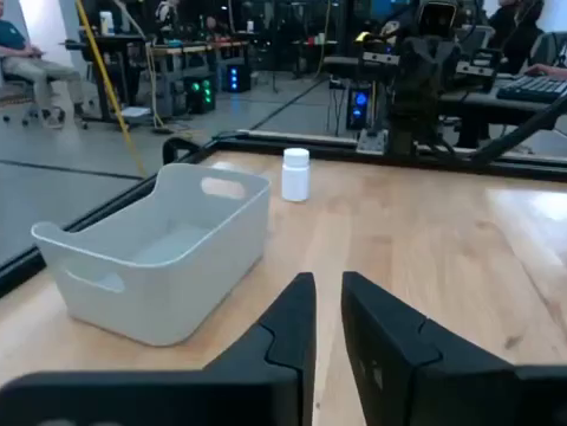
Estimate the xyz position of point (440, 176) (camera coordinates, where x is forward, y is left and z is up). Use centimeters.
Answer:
(67.0, -27.7, 6.4)

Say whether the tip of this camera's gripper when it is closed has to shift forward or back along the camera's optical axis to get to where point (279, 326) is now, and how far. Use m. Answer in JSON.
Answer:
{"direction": "back", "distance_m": 0.037}

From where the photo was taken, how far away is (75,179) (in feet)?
9.912

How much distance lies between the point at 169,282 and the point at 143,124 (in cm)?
484.2

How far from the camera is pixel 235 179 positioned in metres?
0.438

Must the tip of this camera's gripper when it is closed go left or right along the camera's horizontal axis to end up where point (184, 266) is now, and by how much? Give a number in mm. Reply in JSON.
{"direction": "left", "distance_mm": 82}

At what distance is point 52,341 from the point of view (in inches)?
11.89

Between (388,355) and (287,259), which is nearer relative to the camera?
(388,355)

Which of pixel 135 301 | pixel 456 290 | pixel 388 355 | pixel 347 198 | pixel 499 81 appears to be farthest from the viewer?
pixel 499 81

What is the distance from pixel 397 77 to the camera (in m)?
0.530

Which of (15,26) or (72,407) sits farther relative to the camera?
(15,26)

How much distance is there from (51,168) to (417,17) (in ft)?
11.339

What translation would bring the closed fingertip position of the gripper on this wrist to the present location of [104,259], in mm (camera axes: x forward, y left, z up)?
(158, 137, -12)

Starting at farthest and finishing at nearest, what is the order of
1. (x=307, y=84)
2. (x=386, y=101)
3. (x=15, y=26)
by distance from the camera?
(x=307, y=84) → (x=15, y=26) → (x=386, y=101)

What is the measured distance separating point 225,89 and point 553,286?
5.579 meters

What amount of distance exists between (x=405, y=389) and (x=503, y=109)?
1159 millimetres

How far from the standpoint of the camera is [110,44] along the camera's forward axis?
427.8cm

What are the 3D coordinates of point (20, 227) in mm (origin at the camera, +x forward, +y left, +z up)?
(2278, 1564, -88)

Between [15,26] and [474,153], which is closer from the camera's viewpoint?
[474,153]

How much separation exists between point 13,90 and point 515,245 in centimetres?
573.6

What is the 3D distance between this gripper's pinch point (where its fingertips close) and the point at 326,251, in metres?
0.327

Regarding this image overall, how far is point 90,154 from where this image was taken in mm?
3595

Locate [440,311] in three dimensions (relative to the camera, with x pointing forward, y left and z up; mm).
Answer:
(340, -141, -89)

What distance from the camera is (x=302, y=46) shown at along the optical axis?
5.531 m

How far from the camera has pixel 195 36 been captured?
16.309 feet

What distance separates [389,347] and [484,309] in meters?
0.330

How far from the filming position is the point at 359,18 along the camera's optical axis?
129.8cm
